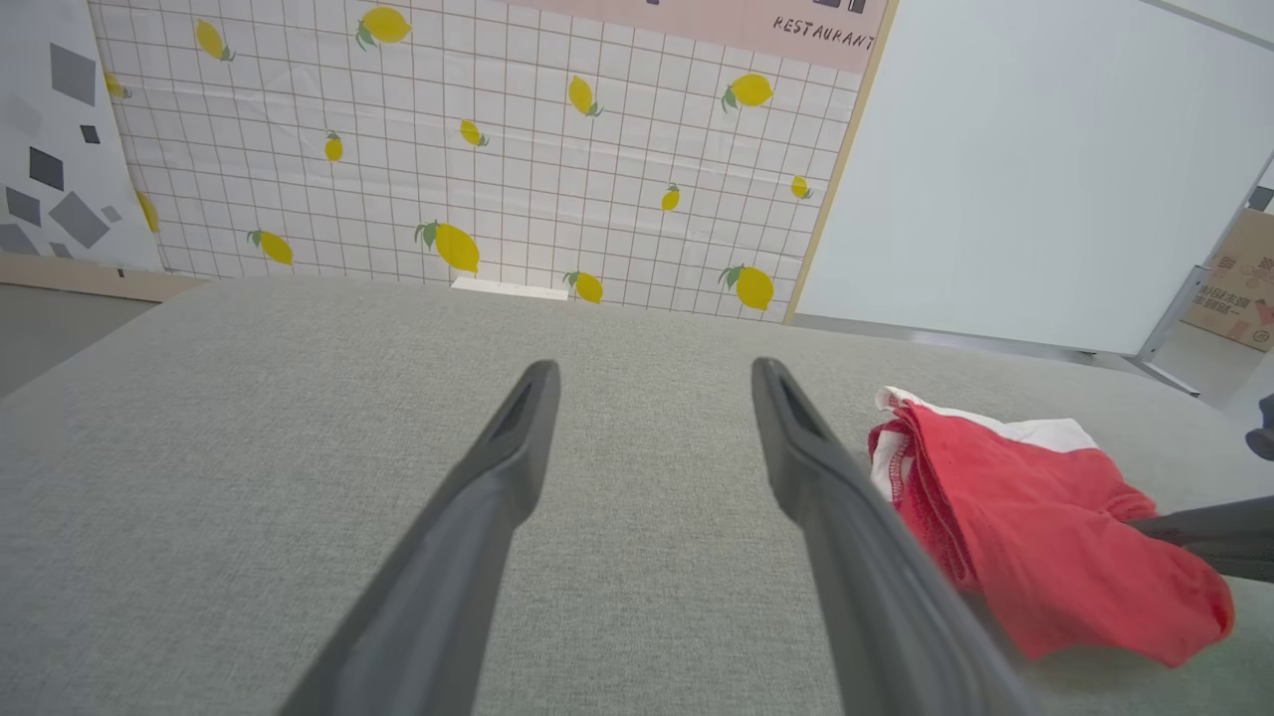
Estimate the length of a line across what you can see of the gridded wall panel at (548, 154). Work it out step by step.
Real size ≈ 124.8 cm
Edges: (117, 119), (831, 177)
Apparent size = √((831 - 117)² + (177 - 119)²) = 716 px
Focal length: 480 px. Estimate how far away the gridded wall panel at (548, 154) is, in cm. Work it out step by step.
Depth = focal length · real size / apparent size = 480 · 124.8 / 716 = 83.7 cm
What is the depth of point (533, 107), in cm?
80.5
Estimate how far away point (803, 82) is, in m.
0.801
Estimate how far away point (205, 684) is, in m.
0.157
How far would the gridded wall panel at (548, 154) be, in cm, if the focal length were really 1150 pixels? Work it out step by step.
Depth = focal length · real size / apparent size = 1150 · 124.8 / 716 = 200.4 cm
